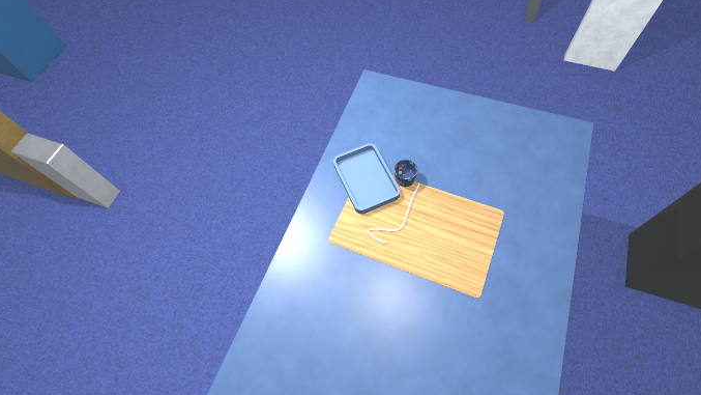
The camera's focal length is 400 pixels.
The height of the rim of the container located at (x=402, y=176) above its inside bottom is 40 mm.
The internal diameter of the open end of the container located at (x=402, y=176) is 60 mm.
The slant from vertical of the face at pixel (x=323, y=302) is 90 degrees.
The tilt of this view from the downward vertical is 29 degrees.
